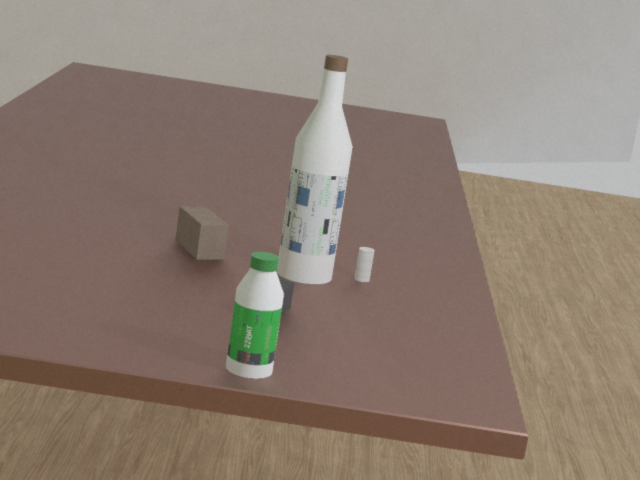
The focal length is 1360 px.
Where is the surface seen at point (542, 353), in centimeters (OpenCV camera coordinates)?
(64.2, 32.8, 393.7)

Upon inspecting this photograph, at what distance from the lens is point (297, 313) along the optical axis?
1.701 meters

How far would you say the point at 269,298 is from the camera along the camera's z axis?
4.749 feet

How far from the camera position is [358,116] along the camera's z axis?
3.115 meters

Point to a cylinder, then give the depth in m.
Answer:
(364, 264), 1.865 m

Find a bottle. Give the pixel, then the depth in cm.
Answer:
(256,319), 145.1 cm

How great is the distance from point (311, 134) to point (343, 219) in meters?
0.419

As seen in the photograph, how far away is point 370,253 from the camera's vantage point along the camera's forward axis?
1.862 meters

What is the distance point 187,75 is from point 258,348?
4.060 m

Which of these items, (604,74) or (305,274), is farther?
(604,74)

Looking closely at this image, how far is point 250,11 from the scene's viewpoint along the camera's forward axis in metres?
5.501

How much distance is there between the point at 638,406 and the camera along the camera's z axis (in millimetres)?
3633

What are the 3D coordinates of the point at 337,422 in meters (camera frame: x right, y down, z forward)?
(0.018, 0.192, 1.437)

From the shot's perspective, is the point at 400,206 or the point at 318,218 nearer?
the point at 318,218

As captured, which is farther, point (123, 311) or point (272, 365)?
point (123, 311)

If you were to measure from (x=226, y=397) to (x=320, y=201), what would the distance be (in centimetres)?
43.3

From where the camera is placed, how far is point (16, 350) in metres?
1.445

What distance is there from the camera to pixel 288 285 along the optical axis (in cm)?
169.4

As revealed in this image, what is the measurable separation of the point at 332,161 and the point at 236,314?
0.386 metres
